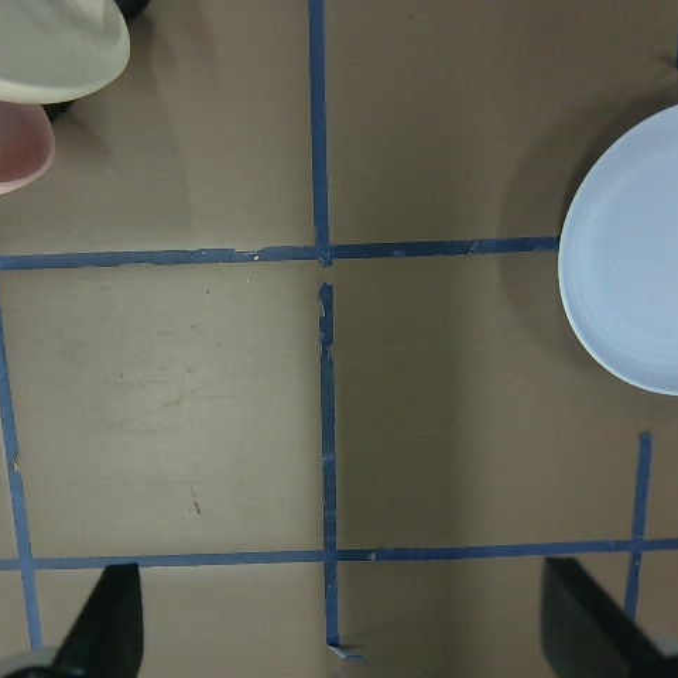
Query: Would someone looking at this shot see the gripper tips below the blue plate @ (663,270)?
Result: Yes.
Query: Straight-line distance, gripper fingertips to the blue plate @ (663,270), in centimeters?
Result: 41.3 cm.
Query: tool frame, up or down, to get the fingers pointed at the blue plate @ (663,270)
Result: Up.
